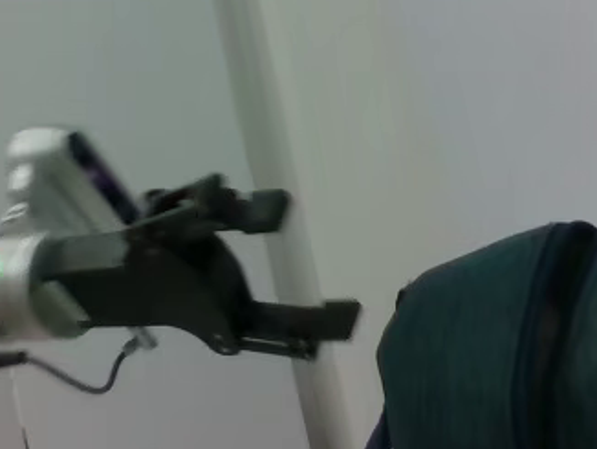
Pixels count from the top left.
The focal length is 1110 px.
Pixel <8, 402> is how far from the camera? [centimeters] 141
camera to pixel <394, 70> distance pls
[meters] 1.07
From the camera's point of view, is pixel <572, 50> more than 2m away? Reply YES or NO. NO
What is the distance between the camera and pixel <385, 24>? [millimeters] 1065
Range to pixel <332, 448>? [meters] 1.46
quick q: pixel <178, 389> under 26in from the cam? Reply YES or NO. NO
